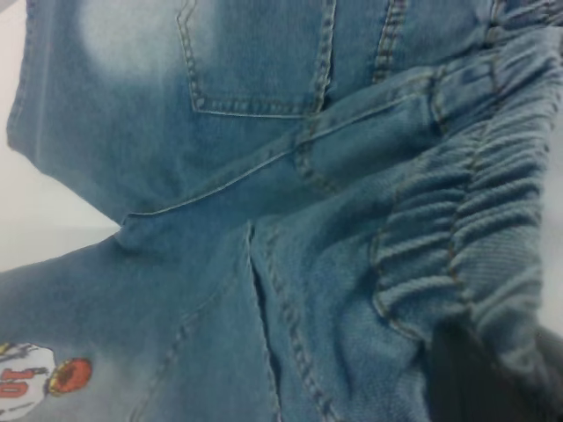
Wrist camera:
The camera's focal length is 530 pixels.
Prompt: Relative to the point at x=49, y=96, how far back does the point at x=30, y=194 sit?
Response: 7.6 centimetres

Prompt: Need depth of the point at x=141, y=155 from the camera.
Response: 41.6 centimetres

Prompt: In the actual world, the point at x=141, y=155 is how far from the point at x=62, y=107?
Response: 11.6 centimetres

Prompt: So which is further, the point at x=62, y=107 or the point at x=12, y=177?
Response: the point at x=12, y=177

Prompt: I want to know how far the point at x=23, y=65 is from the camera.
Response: 53.1 centimetres

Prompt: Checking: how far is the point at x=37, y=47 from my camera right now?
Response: 50.7 centimetres

